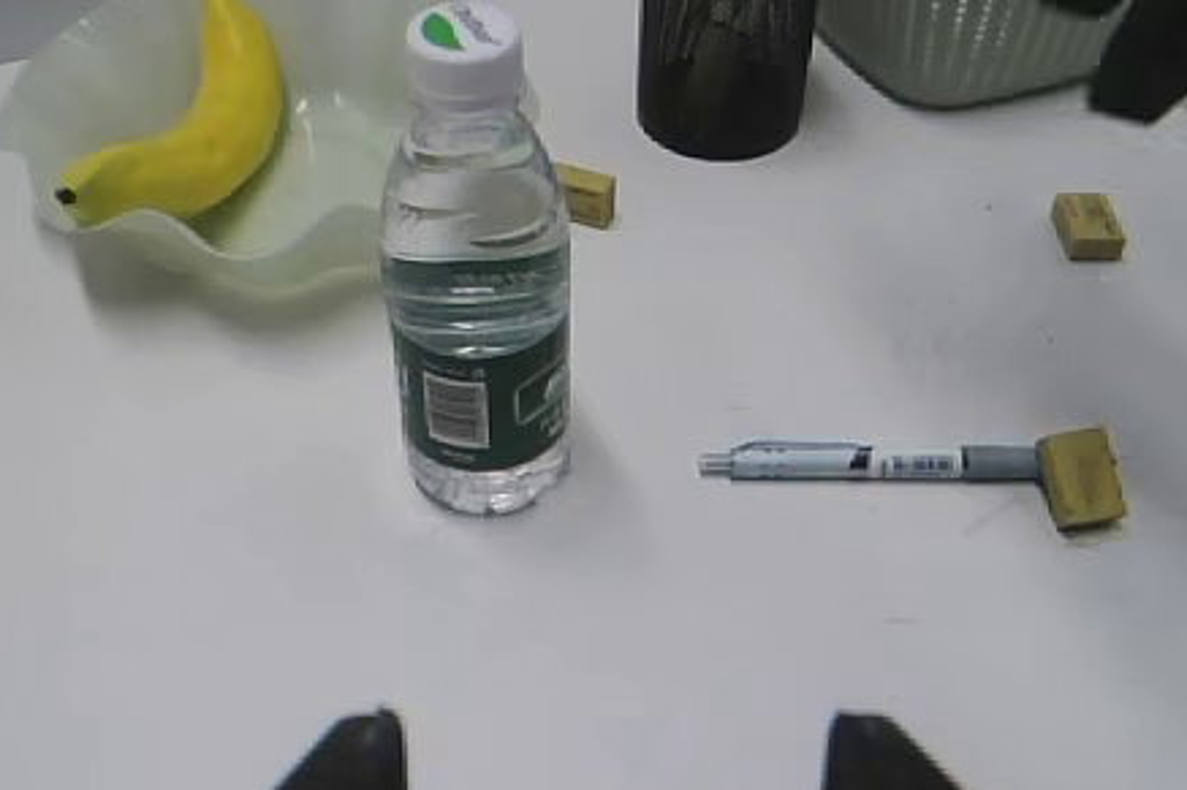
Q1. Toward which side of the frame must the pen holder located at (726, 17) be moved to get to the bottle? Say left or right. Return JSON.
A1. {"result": "left"}

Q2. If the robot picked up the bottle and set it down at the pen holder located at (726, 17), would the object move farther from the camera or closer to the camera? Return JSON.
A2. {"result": "farther"}

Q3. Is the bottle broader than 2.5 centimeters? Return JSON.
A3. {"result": true}

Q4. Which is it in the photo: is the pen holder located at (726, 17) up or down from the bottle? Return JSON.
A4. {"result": "up"}

